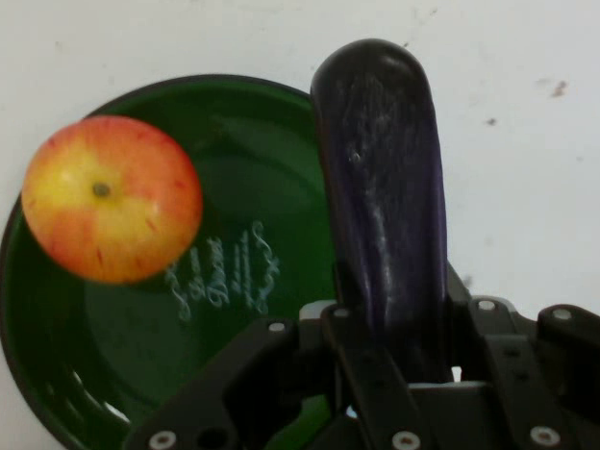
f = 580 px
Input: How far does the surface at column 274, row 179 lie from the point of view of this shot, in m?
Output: 0.342 m.
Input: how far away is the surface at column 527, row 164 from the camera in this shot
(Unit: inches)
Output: I'd estimate 13.9 in.
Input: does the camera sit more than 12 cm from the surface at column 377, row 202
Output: Yes.
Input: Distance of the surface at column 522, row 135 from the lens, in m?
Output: Roughly 0.356 m from the viewpoint.
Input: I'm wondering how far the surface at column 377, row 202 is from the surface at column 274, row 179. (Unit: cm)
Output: It comes to 17.6 cm.
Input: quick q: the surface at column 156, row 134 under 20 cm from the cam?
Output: No.
